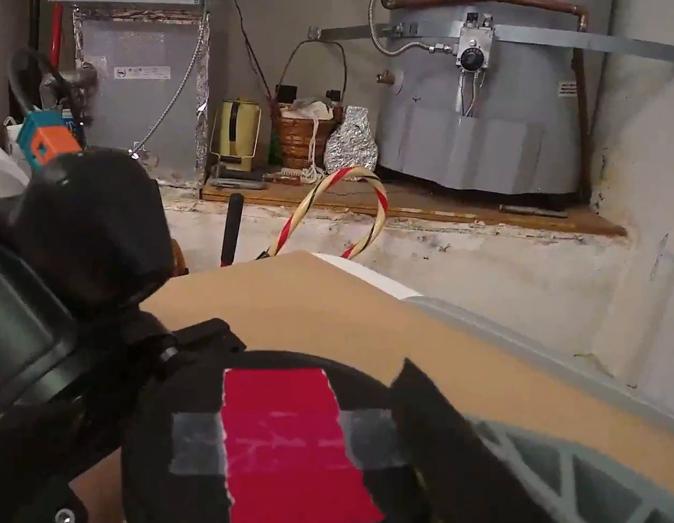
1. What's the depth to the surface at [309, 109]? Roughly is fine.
Around 1.54 meters
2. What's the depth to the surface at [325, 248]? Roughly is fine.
Around 1.30 meters
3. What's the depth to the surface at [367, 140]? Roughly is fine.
Around 1.58 meters
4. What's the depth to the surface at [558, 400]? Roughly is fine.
Around 0.30 meters
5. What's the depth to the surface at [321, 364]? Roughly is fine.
Around 0.14 meters
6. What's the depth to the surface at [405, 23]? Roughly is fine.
Around 1.46 meters
